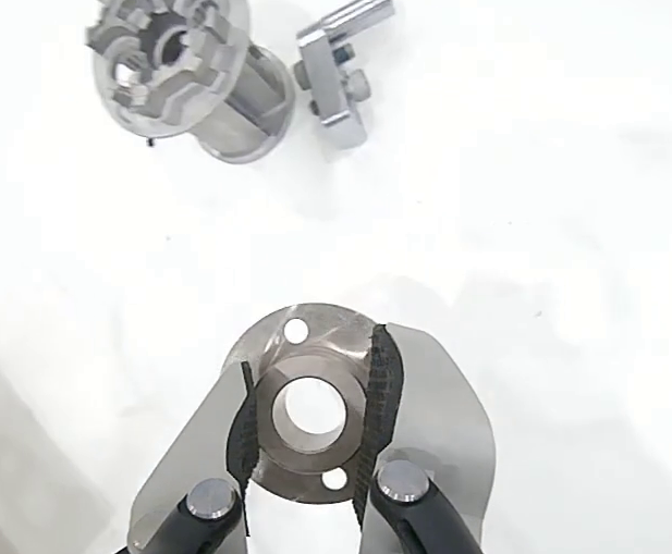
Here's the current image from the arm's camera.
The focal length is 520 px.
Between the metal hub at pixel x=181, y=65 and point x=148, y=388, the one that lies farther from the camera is point x=148, y=388.
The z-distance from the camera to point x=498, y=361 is 181 millimetres.
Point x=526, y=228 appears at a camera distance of 183 millimetres.
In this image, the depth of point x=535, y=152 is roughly 185 millimetres.
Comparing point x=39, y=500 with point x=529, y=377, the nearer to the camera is point x=529, y=377.
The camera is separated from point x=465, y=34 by 196 millimetres.
